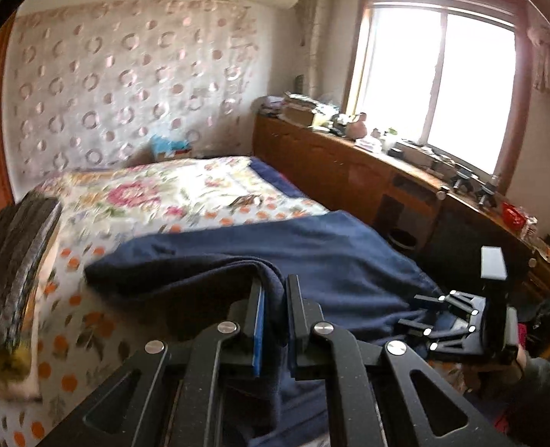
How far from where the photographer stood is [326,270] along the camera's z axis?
0.34m

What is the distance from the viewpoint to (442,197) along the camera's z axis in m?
0.64

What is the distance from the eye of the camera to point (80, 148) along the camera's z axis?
1.34 m

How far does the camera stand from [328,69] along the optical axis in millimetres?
1793

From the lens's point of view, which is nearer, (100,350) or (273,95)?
(100,350)

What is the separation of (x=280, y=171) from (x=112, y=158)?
1446 mm

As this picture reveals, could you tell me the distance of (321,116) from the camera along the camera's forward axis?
1679mm

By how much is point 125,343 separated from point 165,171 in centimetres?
119.6

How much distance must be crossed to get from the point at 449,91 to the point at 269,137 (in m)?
1.57

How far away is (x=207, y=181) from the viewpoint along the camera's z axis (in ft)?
3.86

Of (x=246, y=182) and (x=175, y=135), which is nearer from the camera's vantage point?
(x=246, y=182)

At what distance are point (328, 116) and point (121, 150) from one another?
1.70 meters

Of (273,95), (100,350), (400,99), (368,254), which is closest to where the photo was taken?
(100,350)

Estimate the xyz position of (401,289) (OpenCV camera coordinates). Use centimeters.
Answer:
(19.3, 10.0, 31.7)

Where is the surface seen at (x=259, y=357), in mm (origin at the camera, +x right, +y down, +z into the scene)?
(-5, 42, 66)

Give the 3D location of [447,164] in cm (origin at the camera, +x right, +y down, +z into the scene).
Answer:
(110.5, -38.1, 119.6)

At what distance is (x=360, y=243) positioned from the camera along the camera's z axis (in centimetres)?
39.1

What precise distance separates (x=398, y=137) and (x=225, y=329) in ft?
5.91

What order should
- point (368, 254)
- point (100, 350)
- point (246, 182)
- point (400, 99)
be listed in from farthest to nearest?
1. point (400, 99)
2. point (246, 182)
3. point (368, 254)
4. point (100, 350)

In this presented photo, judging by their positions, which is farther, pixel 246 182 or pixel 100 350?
pixel 246 182

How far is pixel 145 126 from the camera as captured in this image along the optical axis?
1612mm

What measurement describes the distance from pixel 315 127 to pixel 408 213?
0.93 metres

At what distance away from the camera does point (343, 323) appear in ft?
0.86
